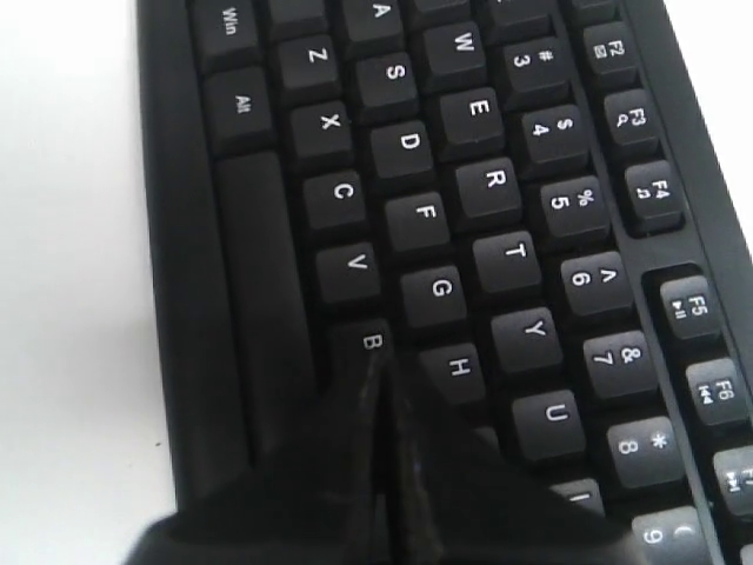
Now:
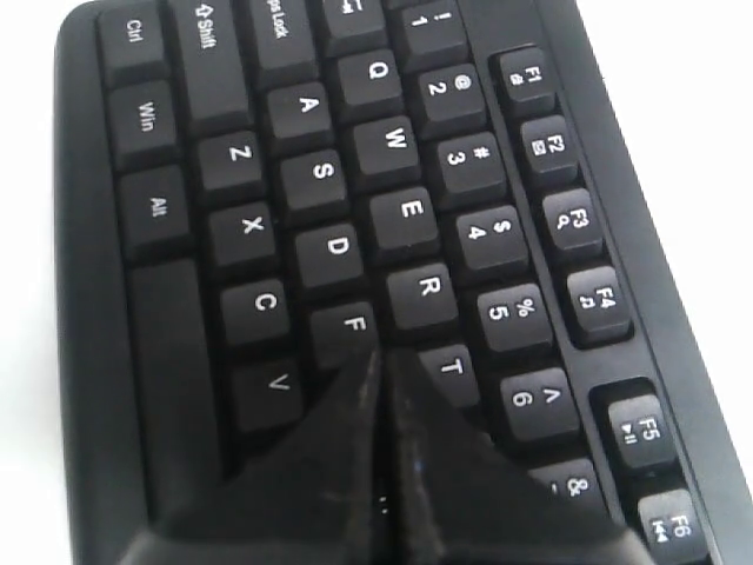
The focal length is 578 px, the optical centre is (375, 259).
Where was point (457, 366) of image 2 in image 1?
[521, 250]
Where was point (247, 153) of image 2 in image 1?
[324, 55]
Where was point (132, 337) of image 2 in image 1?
[221, 222]
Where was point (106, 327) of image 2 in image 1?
[197, 213]
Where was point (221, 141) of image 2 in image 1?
[300, 44]
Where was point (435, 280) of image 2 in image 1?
[502, 173]
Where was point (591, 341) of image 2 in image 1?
[646, 230]
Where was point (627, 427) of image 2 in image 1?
[678, 305]
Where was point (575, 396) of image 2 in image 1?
[630, 279]
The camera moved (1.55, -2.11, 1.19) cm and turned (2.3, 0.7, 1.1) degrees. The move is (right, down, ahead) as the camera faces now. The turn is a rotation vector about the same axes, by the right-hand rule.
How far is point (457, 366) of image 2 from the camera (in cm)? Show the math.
Same point in image 1: (521, 250)
Lens distortion: small
With the camera's turn undone = (521, 250) rotated by (-2.3, -0.7, -1.1) degrees = (514, 270)
Disparity in y = 270 - 366 = -96 px
Pixels from centre = 270 - 259 = 11 px
Depth = (focal length * move down - pixels from centre * move ahead) / disparity = (578 * (-2.11) - 11 * 1.19) / (-96) = (-1219.58 - 13.09) / (-96) = -1232.67 / (-96) = 12.8 cm
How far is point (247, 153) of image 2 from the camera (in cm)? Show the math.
Same point in image 1: (324, 55)
Lens distortion: small
With the camera's turn undone = (324, 55) rotated by (-2.3, -0.7, -1.1) degrees = (314, 82)
Disparity in y = 82 - 153 = -71 px
Pixels from centre = 82 - 259 = -177 px
Depth = (focal length * move down - pixels from centre * move ahead) / disparity = (578 * (-2.11) - (-177) * 1.19) / (-71) = (-1219.58 - (-210.63)) / (-71) = -1008.95 / (-71) = 14.2 cm
